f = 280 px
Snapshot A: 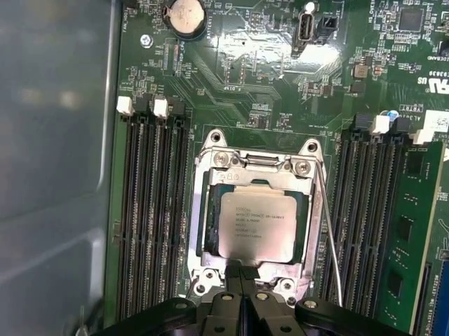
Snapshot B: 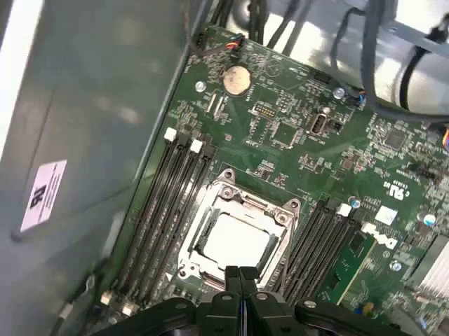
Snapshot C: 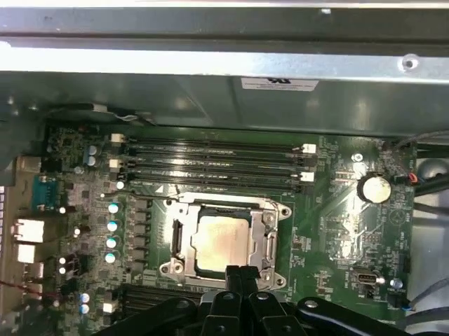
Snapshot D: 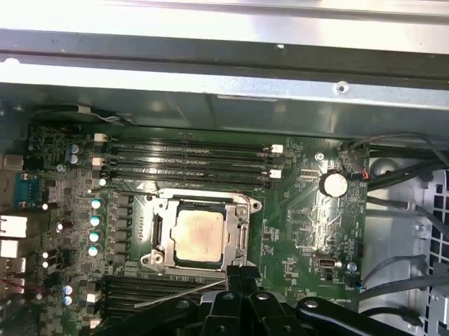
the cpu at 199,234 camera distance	9.5 inches
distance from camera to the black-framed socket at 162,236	9.5 inches
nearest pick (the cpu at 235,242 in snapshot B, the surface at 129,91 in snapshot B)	The surface at 129,91 in snapshot B
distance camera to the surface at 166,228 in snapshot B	9.0 inches
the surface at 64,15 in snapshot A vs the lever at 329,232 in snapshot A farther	The lever at 329,232 in snapshot A
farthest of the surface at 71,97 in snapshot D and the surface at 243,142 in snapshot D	The surface at 243,142 in snapshot D
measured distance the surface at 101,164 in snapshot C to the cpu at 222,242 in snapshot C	4.9 inches
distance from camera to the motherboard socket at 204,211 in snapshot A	6.6 inches
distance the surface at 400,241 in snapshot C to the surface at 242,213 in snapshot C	4.9 inches
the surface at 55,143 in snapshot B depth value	4.2 inches
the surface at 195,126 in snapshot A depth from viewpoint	6.6 inches
